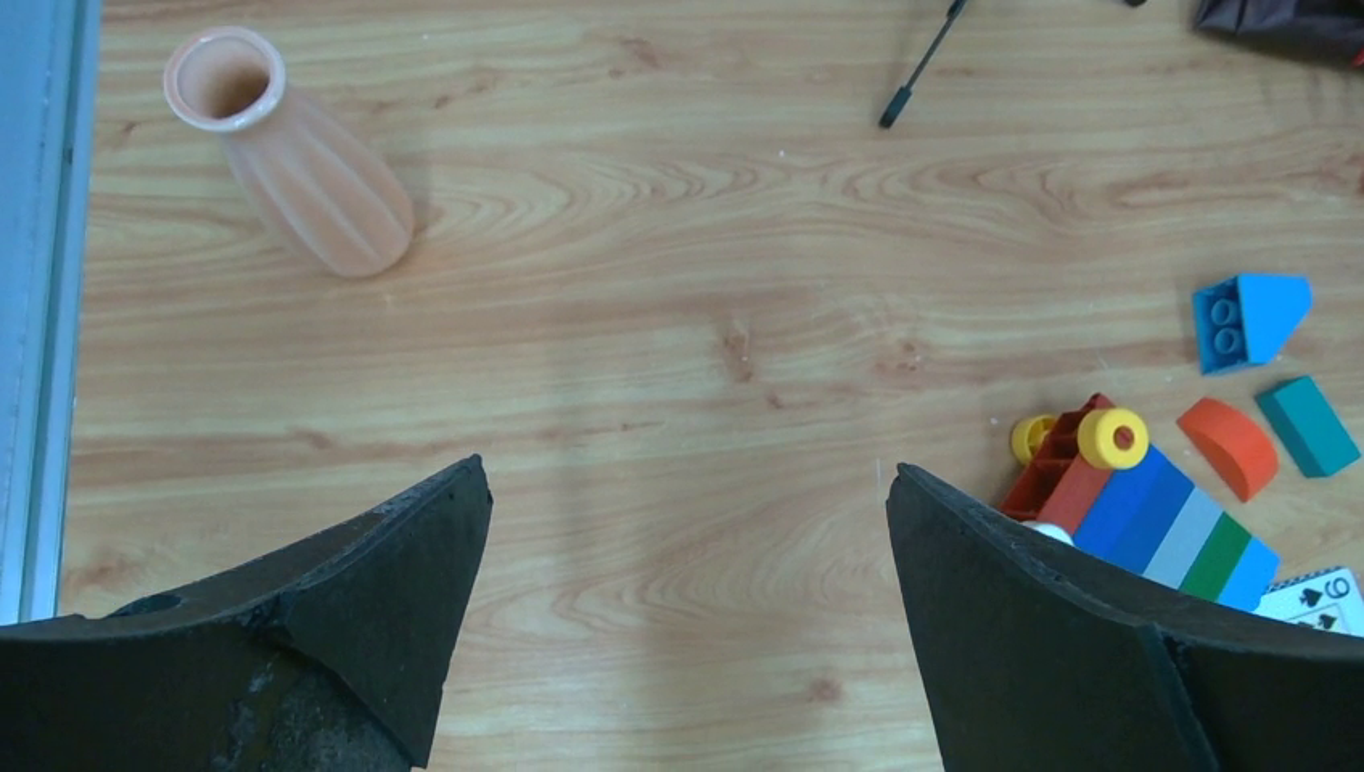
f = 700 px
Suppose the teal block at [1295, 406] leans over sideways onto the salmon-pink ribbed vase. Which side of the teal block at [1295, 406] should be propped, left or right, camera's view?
left

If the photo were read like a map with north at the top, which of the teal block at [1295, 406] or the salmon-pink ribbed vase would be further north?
the salmon-pink ribbed vase

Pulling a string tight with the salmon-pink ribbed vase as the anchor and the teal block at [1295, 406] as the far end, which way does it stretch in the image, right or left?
right

